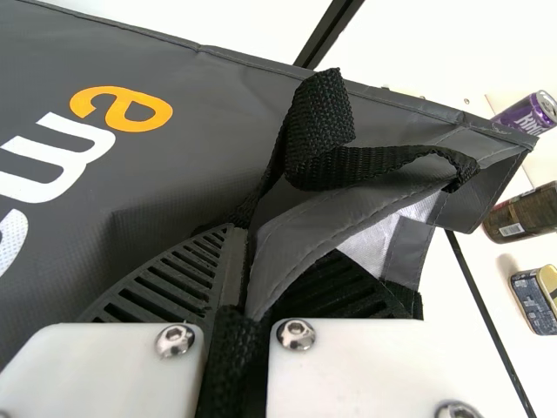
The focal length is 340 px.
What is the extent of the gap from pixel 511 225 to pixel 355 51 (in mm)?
346

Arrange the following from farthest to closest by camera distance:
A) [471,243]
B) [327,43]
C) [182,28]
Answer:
1. [471,243]
2. [327,43]
3. [182,28]

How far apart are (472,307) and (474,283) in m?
0.039

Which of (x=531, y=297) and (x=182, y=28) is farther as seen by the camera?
(x=531, y=297)

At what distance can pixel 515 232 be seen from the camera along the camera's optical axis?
0.504 meters

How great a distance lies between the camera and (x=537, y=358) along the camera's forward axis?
0.485 m

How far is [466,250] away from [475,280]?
4.5 centimetres

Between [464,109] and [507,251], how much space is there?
0.929ft

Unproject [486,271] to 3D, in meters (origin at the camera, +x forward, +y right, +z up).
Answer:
(0.507, 0.314, -0.102)

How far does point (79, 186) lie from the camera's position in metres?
0.182

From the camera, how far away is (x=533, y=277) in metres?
0.490

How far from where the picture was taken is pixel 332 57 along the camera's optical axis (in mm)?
454

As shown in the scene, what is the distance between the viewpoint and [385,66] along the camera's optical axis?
0.509m

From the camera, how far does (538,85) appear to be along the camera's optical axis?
2.095 ft

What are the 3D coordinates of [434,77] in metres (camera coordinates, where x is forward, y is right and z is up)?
(0.584, 0.271, 0.218)

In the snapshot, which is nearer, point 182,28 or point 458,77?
point 182,28

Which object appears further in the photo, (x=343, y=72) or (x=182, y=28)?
(x=343, y=72)

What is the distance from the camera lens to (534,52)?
61.1 cm

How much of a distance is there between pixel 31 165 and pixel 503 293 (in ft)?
1.945

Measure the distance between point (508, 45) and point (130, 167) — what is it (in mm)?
642

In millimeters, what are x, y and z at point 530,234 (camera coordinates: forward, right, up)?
(490, 367, -45)

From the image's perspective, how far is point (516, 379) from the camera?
0.453 meters

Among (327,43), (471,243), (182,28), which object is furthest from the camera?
(471,243)
